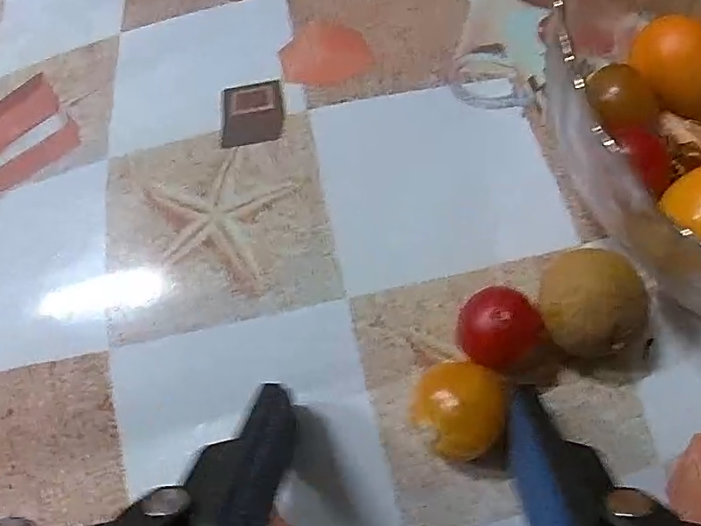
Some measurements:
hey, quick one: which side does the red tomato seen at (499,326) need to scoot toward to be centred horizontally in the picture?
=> Left
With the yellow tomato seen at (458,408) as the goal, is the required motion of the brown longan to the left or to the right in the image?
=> Left
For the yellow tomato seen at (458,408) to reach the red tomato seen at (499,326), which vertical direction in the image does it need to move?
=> Up
